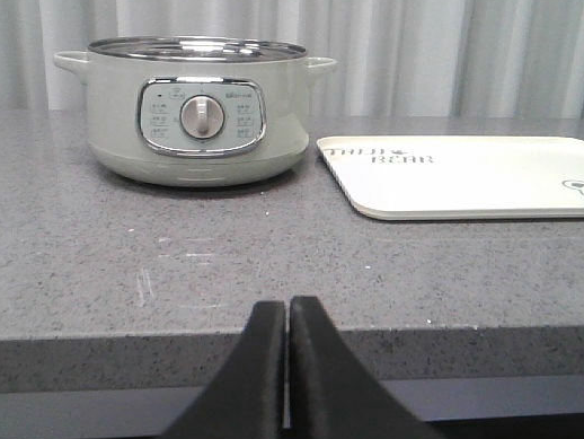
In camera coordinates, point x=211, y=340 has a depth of 13.6 inches.
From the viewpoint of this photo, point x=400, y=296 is 15.5 inches away.
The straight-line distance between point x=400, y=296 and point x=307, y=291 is 2.6 inches.
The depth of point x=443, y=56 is 37.3 inches.
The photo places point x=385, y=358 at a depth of 14.4 inches.
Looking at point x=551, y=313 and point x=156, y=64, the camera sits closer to point x=551, y=313.
